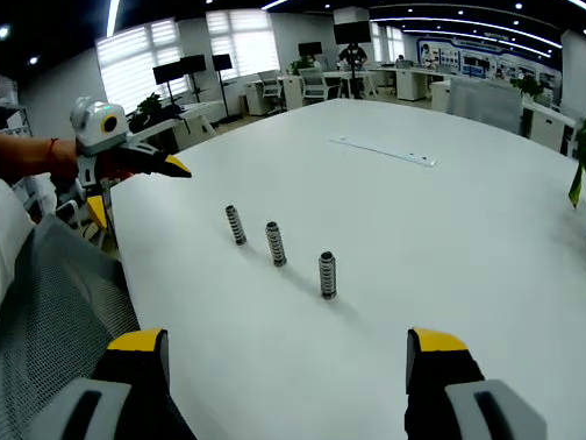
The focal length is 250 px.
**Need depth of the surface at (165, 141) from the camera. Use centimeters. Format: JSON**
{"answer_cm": 298.2}

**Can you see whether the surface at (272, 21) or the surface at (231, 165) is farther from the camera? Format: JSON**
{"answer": "surface at (272, 21)"}

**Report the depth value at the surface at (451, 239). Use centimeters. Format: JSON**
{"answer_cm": 28.6}

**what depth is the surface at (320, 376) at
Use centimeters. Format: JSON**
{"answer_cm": 18.1}

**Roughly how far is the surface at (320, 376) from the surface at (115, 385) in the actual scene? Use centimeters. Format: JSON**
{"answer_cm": 17.3}

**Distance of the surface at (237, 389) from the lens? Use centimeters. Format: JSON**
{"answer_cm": 17.7}

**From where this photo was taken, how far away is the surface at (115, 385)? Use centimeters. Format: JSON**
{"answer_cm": 5.3}

